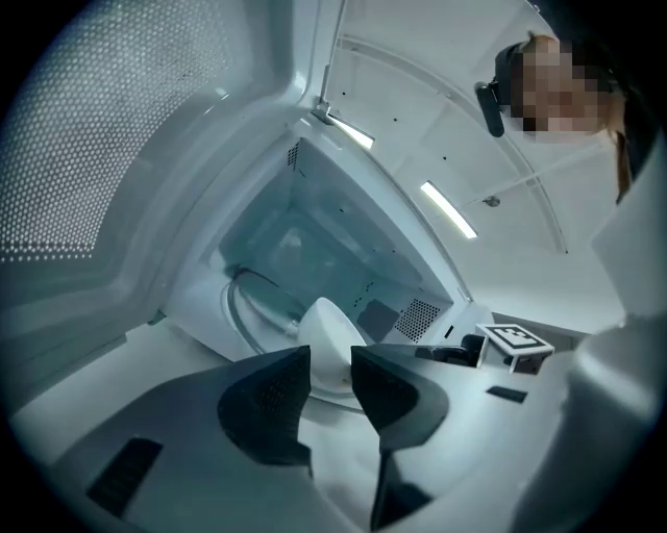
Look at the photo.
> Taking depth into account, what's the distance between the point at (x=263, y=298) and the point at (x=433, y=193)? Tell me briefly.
Estimated: 2685 millimetres.
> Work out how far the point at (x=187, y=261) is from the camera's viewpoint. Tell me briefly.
Looks like 95 millimetres.
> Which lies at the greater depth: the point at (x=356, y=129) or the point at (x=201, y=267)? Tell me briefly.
The point at (x=356, y=129) is deeper.
